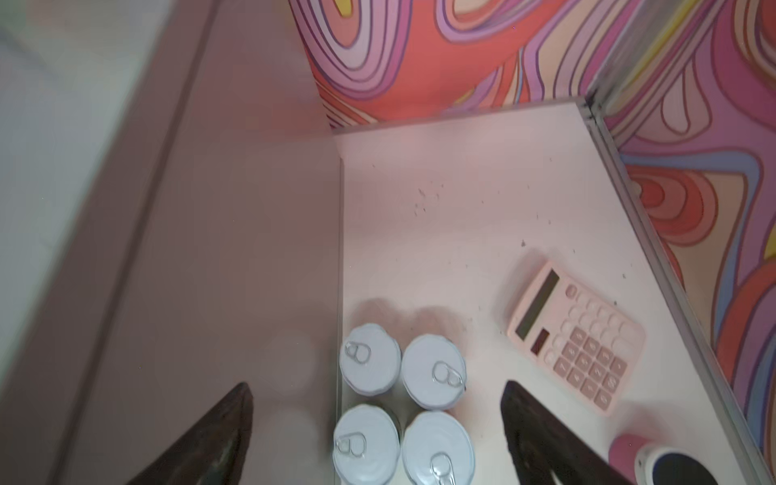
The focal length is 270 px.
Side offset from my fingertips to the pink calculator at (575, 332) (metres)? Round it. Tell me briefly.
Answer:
Approximately 0.26 metres right.
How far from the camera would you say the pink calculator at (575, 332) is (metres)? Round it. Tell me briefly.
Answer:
About 0.34 metres from the camera.
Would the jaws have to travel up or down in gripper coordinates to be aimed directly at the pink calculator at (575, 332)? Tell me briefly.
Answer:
Move the gripper down.
